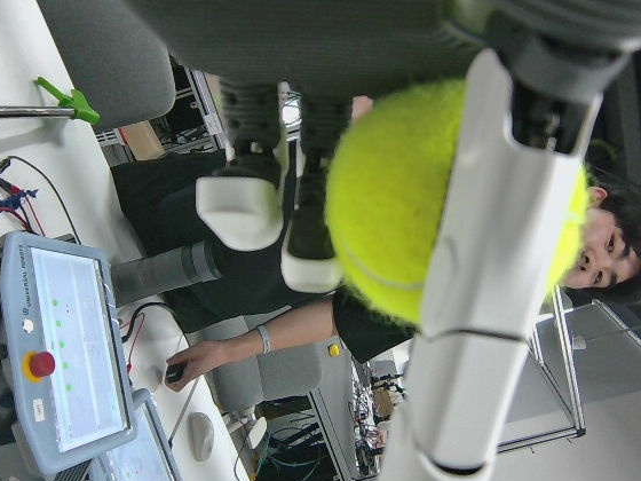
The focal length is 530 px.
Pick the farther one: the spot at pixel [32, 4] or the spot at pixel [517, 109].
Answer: Probably the spot at pixel [32, 4].
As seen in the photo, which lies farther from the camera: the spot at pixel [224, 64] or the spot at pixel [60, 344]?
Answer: The spot at pixel [60, 344], by depth.
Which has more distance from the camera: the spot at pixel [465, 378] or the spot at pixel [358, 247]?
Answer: The spot at pixel [358, 247].
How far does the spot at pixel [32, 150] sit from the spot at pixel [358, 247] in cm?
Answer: About 90.9 centimetres.
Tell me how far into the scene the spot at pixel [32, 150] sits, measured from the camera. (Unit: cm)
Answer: 87.6 centimetres from the camera.
